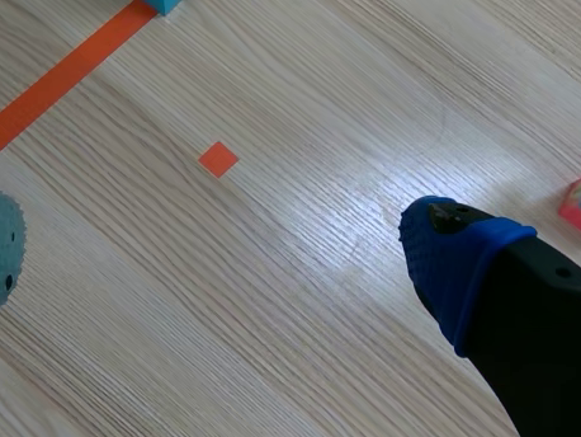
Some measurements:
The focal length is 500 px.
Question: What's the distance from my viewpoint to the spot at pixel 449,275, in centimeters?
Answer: 10.2 cm

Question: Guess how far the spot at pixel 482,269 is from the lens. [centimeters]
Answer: 9.2 cm

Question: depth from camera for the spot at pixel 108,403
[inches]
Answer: 11.1 in

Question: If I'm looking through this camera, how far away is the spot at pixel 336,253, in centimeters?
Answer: 33.4 cm

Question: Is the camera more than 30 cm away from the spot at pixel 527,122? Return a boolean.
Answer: True

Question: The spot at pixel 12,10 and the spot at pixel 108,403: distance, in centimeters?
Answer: 27.1 cm

